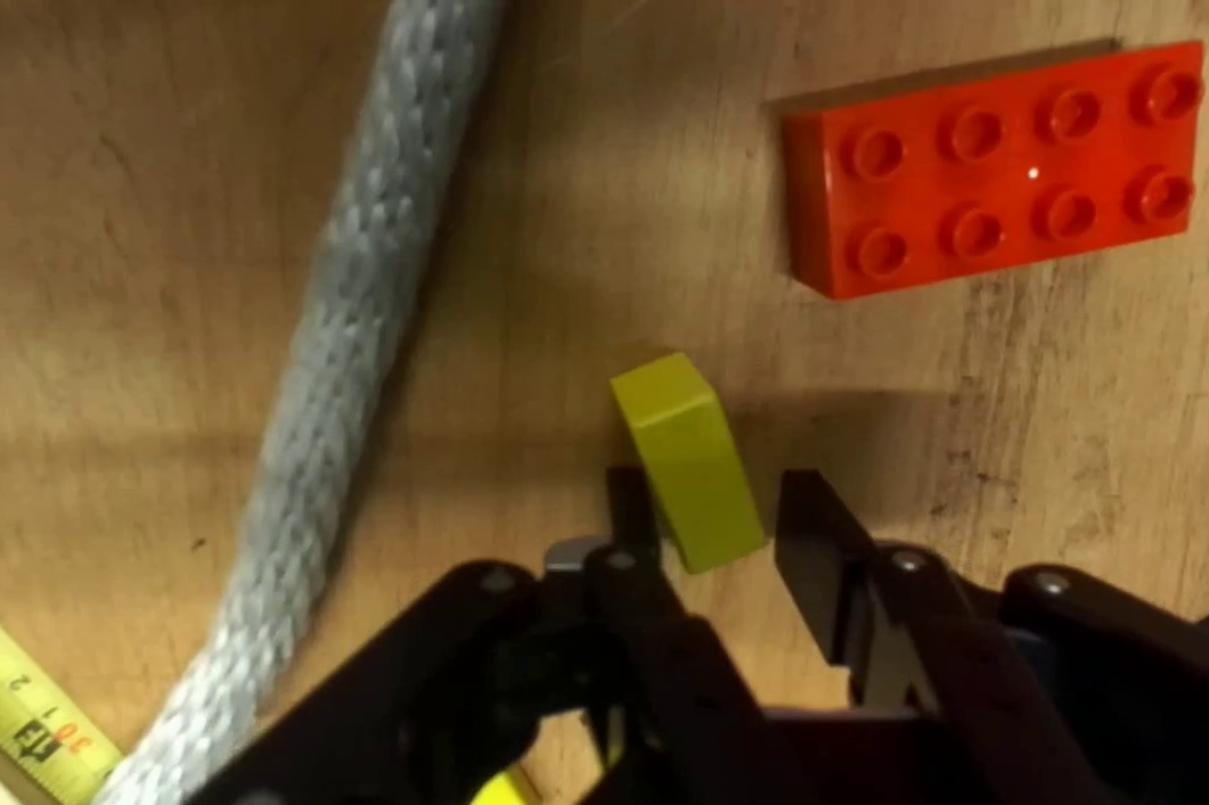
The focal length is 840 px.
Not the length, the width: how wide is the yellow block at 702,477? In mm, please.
17 mm.
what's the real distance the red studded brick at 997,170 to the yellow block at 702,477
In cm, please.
7 cm.
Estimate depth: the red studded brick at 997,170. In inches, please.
5 in.
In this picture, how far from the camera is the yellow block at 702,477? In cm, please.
15 cm.
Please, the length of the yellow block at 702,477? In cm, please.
4 cm.
